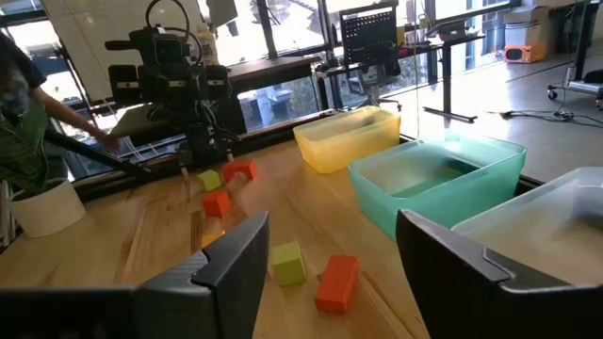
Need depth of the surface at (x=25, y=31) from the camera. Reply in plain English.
Its depth is about 2823 mm.
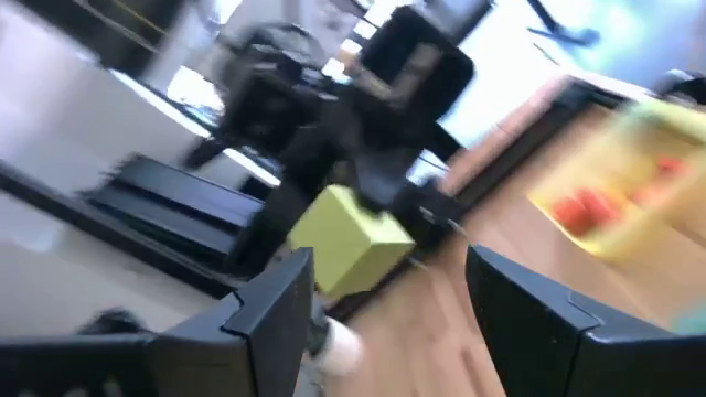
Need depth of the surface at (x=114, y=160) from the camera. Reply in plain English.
Its depth is about 3111 mm.
